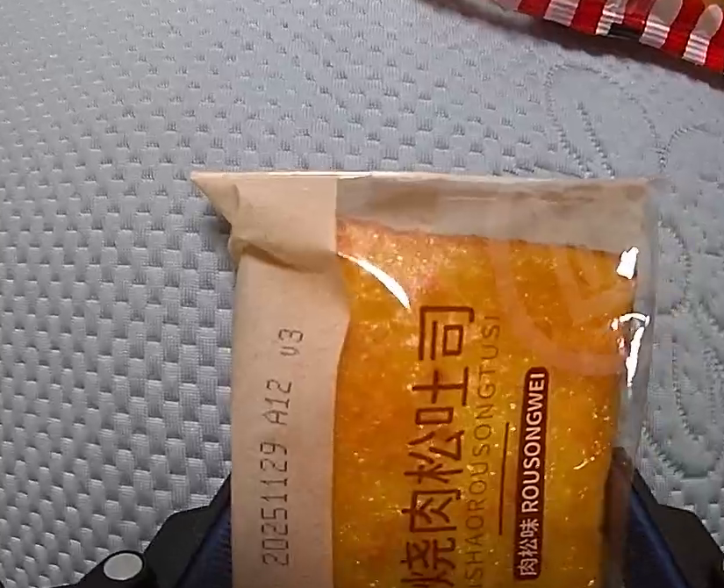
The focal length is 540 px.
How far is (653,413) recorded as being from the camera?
4.10 inches

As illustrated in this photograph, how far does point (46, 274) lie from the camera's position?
110mm

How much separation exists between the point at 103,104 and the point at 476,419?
0.11 m

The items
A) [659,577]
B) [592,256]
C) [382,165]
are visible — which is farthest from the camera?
[382,165]

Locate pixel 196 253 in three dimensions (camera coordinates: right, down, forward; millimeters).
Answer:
(-35, -9, 111)

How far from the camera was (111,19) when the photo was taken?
0.12 metres

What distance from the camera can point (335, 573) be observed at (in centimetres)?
8.1

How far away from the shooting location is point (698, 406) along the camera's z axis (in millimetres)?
104

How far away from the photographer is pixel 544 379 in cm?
8.6

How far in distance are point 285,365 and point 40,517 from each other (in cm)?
7.3

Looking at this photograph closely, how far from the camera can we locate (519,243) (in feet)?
0.30

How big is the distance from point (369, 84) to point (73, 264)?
0.08 metres

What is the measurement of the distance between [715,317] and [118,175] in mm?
144

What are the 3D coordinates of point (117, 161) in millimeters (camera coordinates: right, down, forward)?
(-58, -31, 116)

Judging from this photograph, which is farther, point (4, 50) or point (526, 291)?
point (4, 50)

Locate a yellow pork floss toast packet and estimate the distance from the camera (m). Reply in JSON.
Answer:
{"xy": [428, 426], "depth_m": 0.085}

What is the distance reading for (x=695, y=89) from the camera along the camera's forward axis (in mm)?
120

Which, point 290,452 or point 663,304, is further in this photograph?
point 663,304
